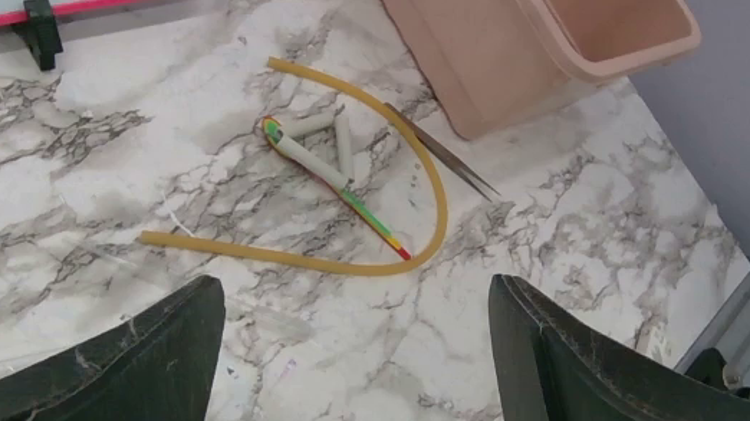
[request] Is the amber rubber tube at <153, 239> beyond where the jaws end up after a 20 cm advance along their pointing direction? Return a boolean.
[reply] False
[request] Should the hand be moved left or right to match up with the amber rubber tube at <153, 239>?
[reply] Left
